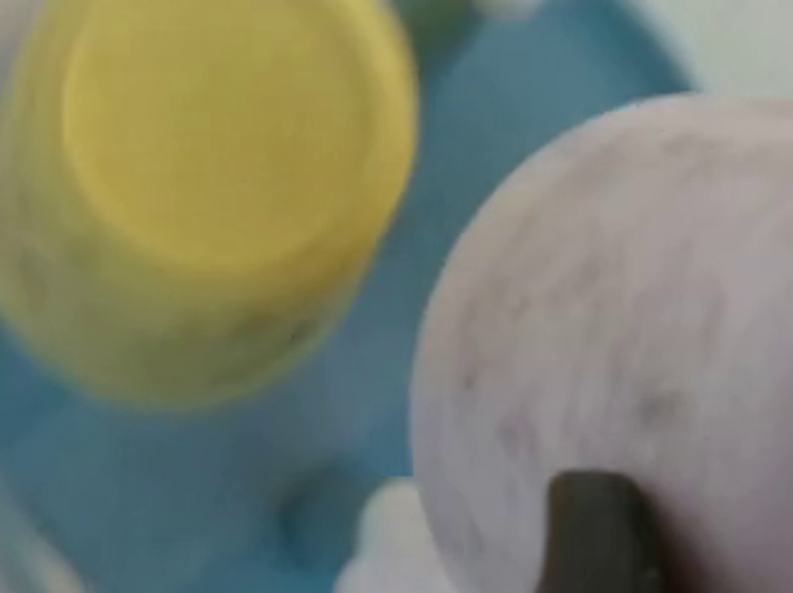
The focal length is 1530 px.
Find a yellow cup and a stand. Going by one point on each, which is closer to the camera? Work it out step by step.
Yellow cup: at (198, 143), depth ~ 21.8 cm
Stand: at (594, 64), depth ~ 40.0 cm
Depths: 21.8 < 40.0
Closer to the camera: yellow cup
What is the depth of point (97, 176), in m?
0.213
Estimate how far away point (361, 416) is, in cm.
37.6
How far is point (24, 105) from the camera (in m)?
0.225
